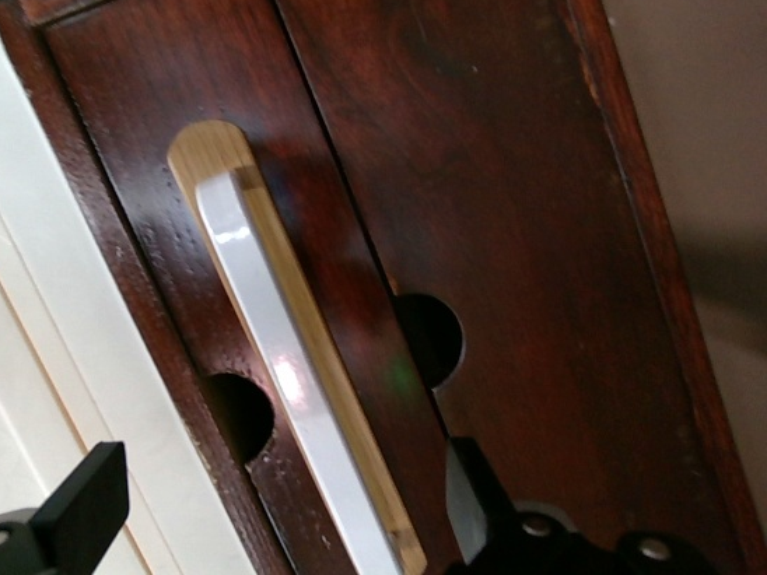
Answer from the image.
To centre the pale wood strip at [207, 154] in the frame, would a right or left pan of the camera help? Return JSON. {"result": "left"}
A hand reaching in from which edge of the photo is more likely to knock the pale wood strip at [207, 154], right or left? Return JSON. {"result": "left"}
